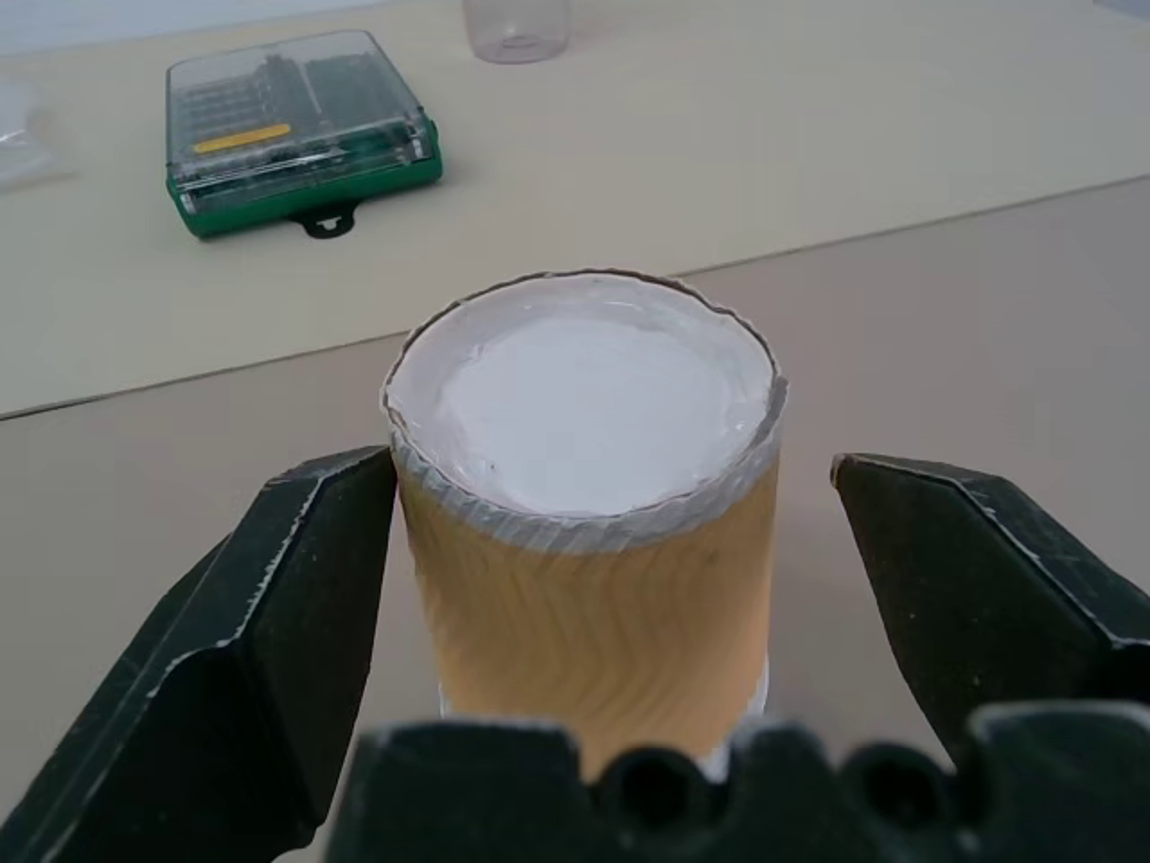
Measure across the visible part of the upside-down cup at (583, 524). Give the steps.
Physical size ≈ 5.2 cm
Edges: (406, 524), (771, 524)
Apparent size = 771 − 406 = 365 px
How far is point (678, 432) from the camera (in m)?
0.088
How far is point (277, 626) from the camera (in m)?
0.061
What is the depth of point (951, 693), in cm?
7.5
